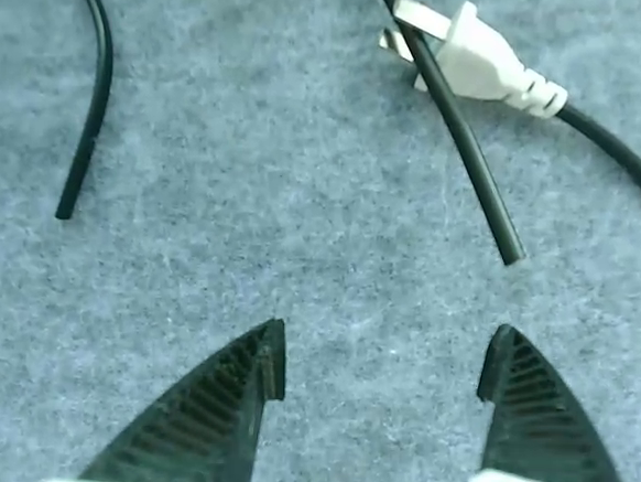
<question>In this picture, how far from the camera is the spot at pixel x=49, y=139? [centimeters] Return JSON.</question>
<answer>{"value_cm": 15.1}</answer>
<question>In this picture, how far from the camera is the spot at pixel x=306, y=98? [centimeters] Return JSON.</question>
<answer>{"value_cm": 14.7}</answer>
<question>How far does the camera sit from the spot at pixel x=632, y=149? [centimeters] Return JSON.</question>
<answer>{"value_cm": 14.3}</answer>
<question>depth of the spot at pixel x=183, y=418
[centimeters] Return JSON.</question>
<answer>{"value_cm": 9.2}</answer>
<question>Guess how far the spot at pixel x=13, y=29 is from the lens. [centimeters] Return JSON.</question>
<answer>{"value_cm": 14.9}</answer>
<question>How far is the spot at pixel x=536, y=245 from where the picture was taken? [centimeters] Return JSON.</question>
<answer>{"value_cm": 14.7}</answer>
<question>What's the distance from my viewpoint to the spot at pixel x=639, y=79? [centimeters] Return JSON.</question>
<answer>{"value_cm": 14.2}</answer>
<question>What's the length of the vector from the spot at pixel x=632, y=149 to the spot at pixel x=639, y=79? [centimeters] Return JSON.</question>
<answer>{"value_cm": 2.0}</answer>
